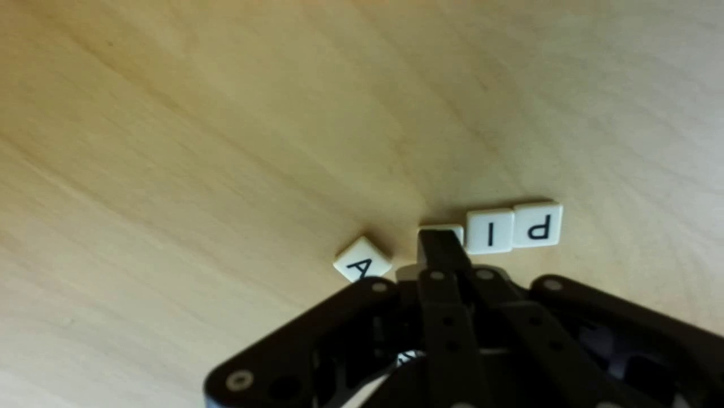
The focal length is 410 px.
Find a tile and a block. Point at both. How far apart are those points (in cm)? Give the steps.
Tile: at (539, 217), depth ≈ 16.6 cm
Block: at (360, 262), depth ≈ 17.7 cm
Offset across the image ≈ 7.4 cm
Depth offset = 17.7 - 16.6 = 1.1 cm
Straight-line distance = √(offset across the image² + depth offset²) = √(7.4² + 1.1²) = 7.5 cm
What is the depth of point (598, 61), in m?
0.143
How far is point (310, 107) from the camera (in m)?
0.152
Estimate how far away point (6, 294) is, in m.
0.192
